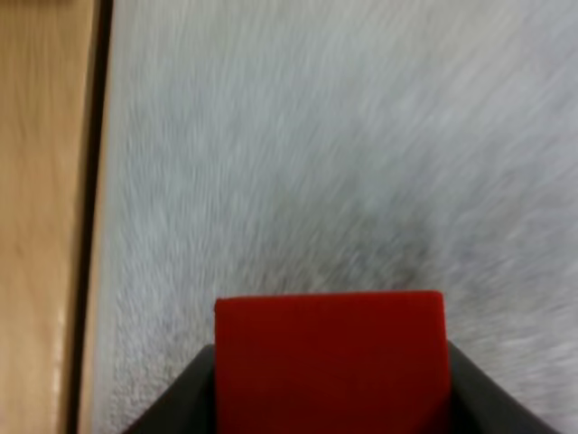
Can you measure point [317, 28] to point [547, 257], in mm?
roughly 117 millimetres
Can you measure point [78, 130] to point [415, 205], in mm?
roughly 119 millimetres
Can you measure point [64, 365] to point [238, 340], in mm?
roughly 113 millimetres
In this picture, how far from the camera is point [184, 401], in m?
roughly 0.084 metres
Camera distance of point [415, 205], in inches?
roughly 7.7 inches
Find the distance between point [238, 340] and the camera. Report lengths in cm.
roughly 9.2 centimetres
